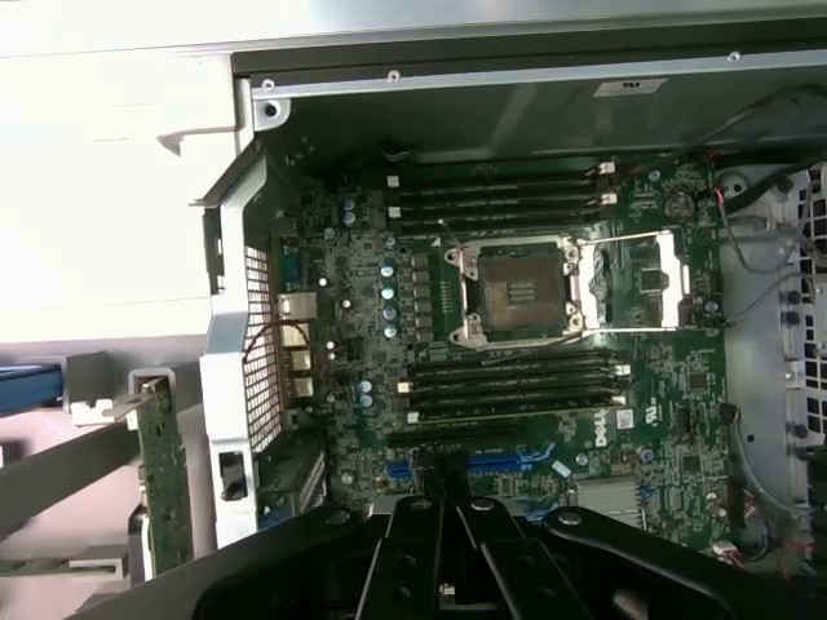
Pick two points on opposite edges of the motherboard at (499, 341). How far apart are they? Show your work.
True size ≈ 23.4 cm
Edge pixels: (493, 163), (505, 499)
Size in the image = √((505 − 493)² + (499 − 163)²) = 336 px
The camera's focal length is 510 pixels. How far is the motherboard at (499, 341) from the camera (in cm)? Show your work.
Depth = focal length × true size ÷ size in the image = 510 × 23.4 ÷ 336 = 35.5 cm
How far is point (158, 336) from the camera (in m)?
0.365
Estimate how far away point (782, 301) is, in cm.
37.1
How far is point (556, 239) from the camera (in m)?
0.351
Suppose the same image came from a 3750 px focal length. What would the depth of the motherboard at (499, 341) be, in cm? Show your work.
Depth = focal length × true size ÷ size in the image = 3750 × 23.4 ÷ 336 = 261.2 cm
